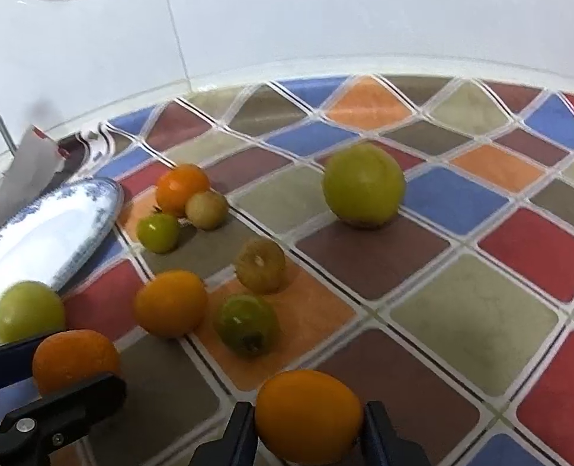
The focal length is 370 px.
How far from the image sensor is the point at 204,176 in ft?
0.86

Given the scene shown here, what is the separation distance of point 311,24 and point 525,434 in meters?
0.41

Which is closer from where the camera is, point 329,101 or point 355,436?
point 355,436

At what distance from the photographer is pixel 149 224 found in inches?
9.04

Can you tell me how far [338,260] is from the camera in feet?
0.67

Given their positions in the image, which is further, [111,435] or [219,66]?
[219,66]

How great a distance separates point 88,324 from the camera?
0.653ft

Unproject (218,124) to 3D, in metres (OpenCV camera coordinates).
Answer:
(-0.079, -0.129, 0.410)

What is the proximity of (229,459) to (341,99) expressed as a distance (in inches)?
14.33

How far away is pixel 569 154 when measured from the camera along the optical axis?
0.28 m

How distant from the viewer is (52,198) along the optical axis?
0.35 metres

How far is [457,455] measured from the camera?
0.358ft

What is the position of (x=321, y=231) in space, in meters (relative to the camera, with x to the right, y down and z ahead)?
(0.022, -0.001, 0.229)

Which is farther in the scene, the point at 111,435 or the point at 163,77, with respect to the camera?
the point at 163,77

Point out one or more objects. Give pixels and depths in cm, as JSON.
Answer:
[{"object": "orange", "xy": [76, 359], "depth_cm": 12.5}]

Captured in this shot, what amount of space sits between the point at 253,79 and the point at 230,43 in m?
0.05

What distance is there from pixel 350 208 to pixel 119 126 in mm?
349

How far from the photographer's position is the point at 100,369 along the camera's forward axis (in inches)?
5.13
